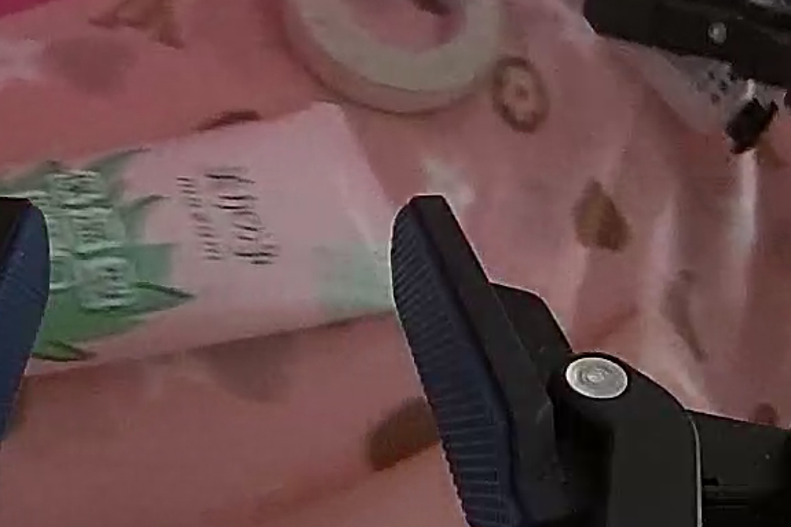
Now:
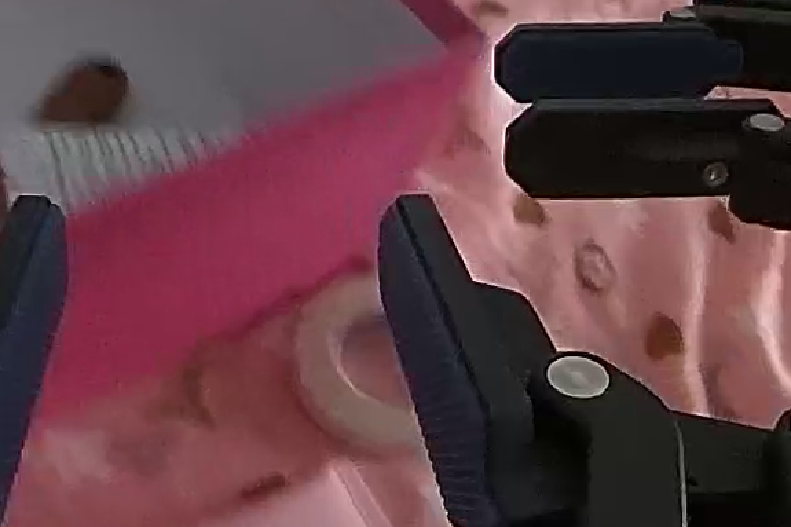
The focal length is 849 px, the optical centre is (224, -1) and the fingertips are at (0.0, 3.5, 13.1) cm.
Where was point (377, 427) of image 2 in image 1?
[374, 73]
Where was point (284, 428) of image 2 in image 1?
[262, 60]
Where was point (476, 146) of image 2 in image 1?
out of view
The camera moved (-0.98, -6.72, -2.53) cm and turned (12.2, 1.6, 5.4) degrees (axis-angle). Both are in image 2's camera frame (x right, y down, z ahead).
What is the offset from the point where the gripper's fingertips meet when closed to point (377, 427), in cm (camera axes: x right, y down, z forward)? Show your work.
Match in image 1: (374, 73)
Lens distortion: too large to triangulate
Estimated depth ≈ 22.2 cm
Right of the camera ≈ 4.5 cm
Down from the camera ≈ 12.4 cm
Offset = (right, down, depth) - fingertips = (4.5, 12.4, 22.2) - (0.0, 3.5, 13.1) = (4.5, 8.9, 9.1) cm
Between the fingers? no
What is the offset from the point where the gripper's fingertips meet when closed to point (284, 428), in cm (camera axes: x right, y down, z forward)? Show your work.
Match in image 1: (262, 60)
Lens distortion: too large to triangulate
Estimated depth ≈ 22.5 cm
Right of the camera ≈ 1.7 cm
Down from the camera ≈ 12.5 cm
Offset = (right, down, depth) - fingertips = (1.7, 12.5, 22.5) - (0.0, 3.5, 13.1) = (1.7, 9.0, 9.4) cm
Between the fingers? no
